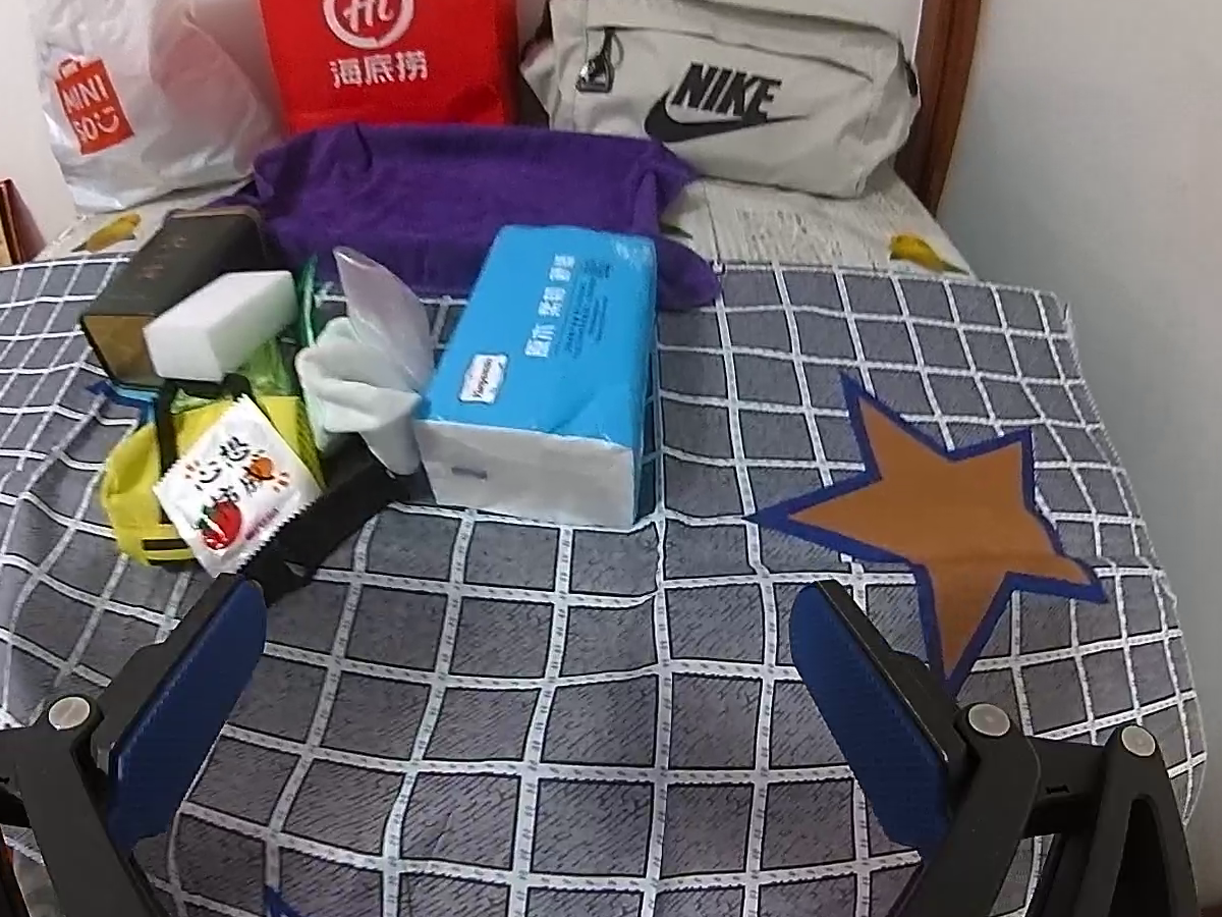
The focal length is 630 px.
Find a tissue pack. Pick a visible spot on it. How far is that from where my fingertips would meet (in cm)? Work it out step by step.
Where the fingertips would meet: pixel (531, 574), depth: about 12.9 cm
Tissue pack: pixel (533, 405), depth: about 24.2 cm
Forward = object depth - fingertip depth = 24.2 - 12.9 = 11.3 cm
Right of the fingertips: about 0.1 cm
Down from the fingertips: about -3.5 cm
Total distance = sqrt(forward^2 + right^2 + down^2) = sqrt(11.3^2 + 0.1^2 + (-3.5)^2) = 11.8 cm
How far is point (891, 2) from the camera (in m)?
0.52
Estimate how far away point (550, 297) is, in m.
0.29
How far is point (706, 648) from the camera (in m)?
0.20
